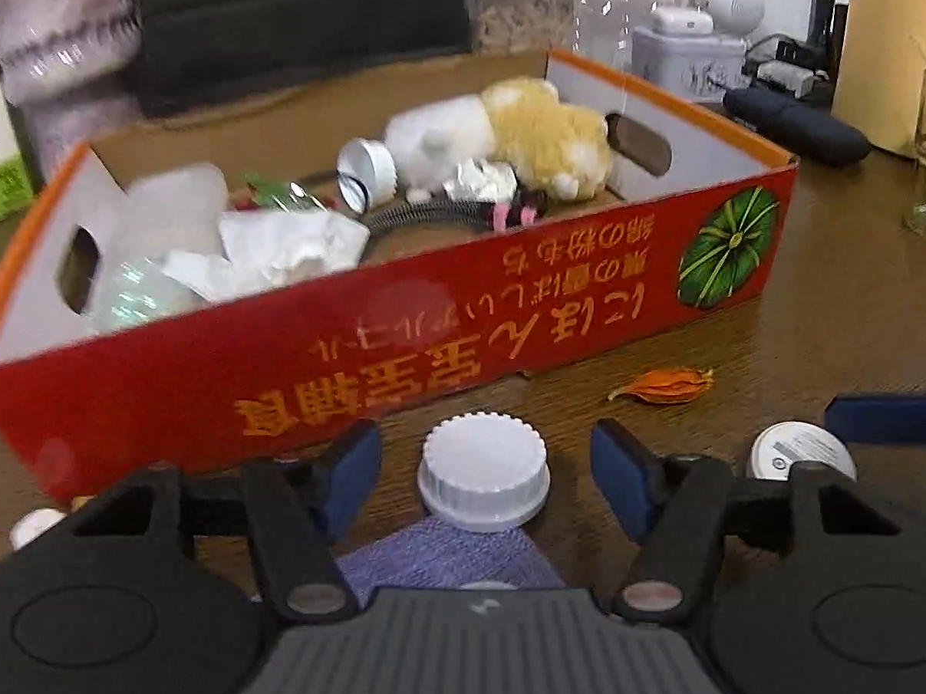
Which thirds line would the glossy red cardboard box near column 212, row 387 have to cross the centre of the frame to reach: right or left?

Right

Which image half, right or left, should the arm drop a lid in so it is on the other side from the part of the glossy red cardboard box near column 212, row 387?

Right

